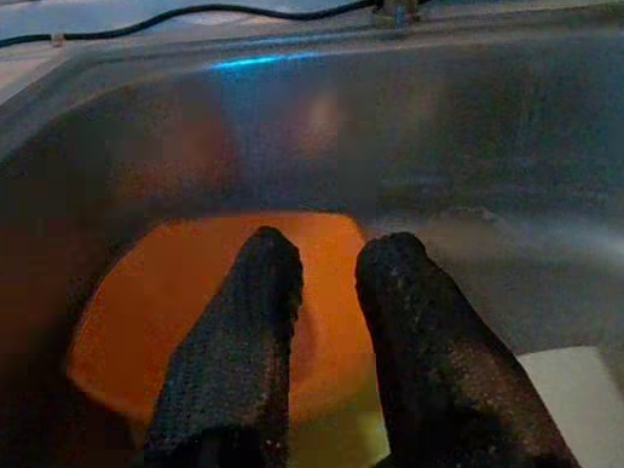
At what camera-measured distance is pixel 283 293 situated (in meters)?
0.08

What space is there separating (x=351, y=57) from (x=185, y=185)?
0.503 ft

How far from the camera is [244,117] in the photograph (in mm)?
358

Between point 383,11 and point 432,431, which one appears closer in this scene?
point 432,431

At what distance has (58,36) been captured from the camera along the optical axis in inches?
15.78

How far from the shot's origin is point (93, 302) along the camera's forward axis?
27.7 cm

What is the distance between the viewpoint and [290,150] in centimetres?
37.5

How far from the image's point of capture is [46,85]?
32.2cm

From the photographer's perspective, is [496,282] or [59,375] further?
[496,282]

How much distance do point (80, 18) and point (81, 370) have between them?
319mm

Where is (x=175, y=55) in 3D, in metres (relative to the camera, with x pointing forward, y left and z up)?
(0.350, 0.102, 0.134)

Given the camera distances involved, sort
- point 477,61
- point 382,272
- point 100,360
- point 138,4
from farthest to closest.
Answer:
point 138,4, point 477,61, point 100,360, point 382,272

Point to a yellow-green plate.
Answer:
(336, 461)

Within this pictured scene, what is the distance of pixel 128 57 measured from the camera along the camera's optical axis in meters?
0.35

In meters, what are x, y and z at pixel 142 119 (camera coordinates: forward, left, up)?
(0.329, 0.119, 0.080)

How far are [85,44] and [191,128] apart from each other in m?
0.15

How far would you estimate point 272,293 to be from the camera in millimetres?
76

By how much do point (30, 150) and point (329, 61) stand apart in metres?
0.20

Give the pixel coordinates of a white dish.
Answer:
(588,400)
